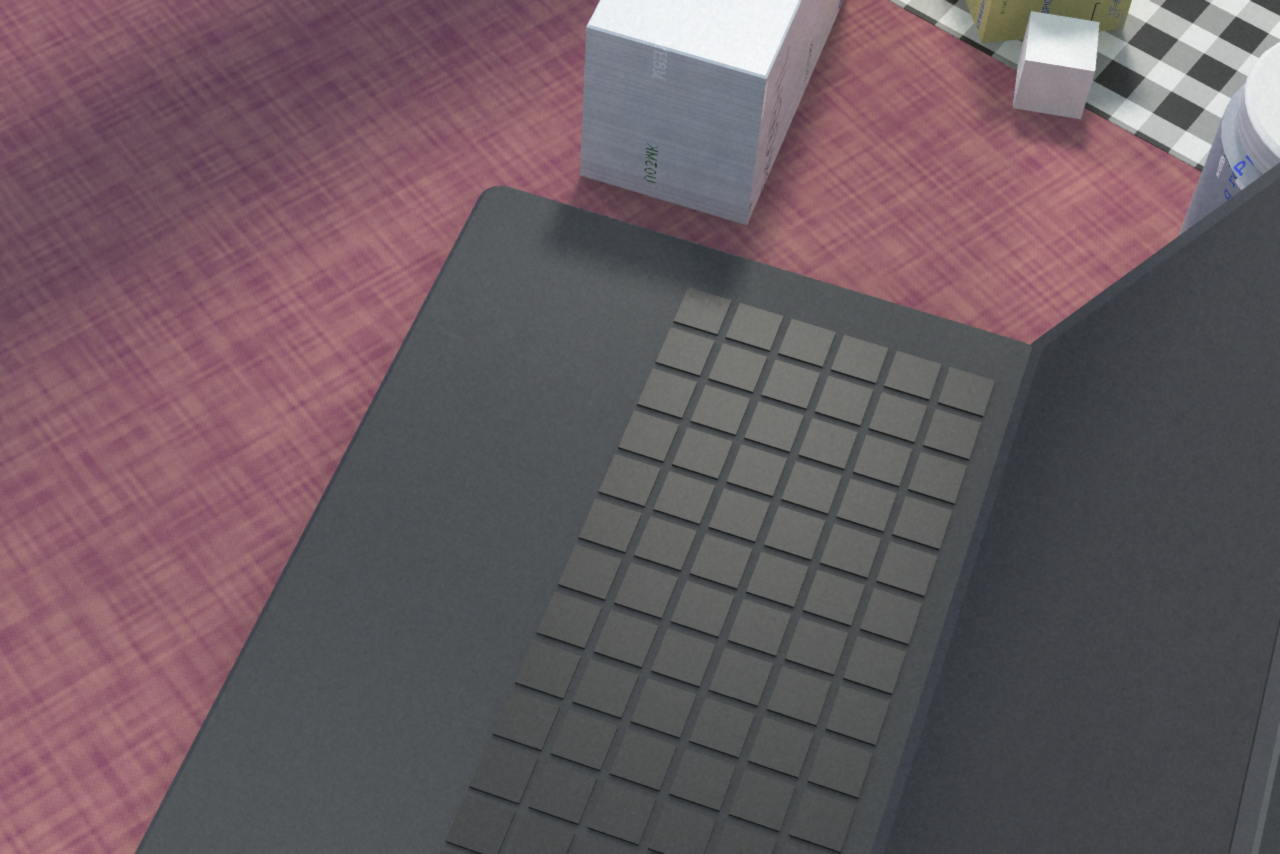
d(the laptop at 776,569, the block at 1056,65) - 0.243 meters
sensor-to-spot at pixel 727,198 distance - 0.837 meters
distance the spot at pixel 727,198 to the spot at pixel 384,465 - 0.167 meters
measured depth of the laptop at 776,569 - 0.746 meters
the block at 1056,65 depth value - 0.864 meters
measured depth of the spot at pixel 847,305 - 0.811 meters
